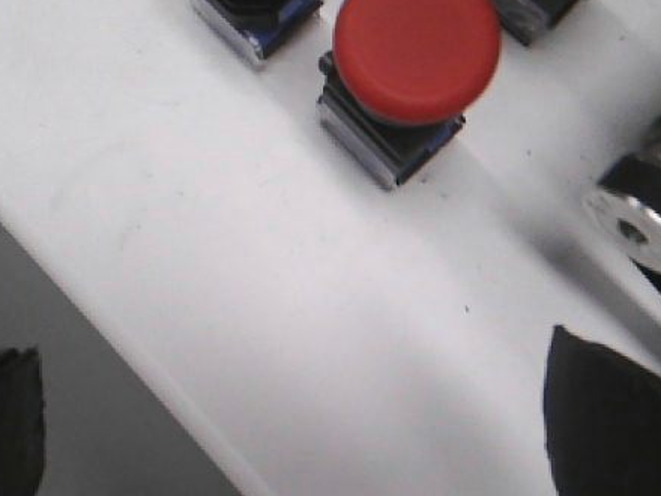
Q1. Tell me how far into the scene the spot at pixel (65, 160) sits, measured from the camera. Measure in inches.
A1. 9.3 inches

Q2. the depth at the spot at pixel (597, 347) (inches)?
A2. 4.1 inches

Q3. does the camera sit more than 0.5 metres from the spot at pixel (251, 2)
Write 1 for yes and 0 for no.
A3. 0

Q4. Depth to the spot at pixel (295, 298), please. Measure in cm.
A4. 23.2 centimetres

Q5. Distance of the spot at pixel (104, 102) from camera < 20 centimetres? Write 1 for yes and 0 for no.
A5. 0

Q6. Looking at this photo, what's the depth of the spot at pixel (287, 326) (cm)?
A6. 23.1 centimetres

